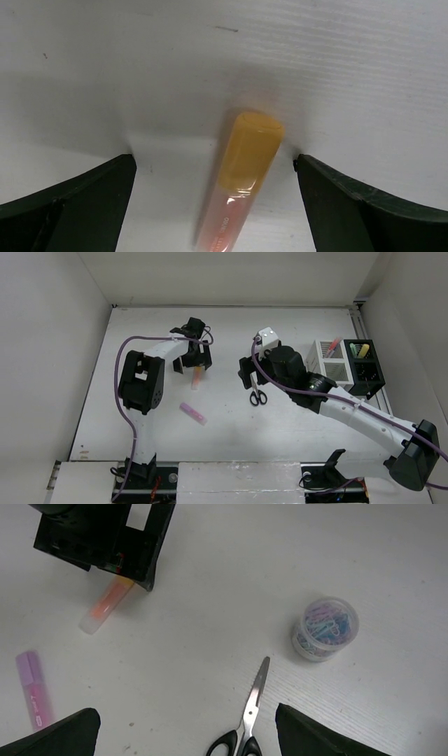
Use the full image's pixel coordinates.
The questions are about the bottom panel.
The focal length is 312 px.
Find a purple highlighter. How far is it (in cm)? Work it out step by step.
Position in the image: (32, 689)
Opposite edges: (24, 692), (45, 687)
Apparent size = sqrt((45 - 24)^2 + (692 - 687)^2) = 22 px
Physical size: about 2.4 cm
Distance from the camera = focal length * physical size / apparent size = 312 * 2.4 / 22 = 34.0 cm
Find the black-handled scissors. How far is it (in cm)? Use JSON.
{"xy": [239, 738], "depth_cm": 34.7}
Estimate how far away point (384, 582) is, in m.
0.387
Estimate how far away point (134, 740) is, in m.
0.357
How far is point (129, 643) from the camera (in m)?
0.386
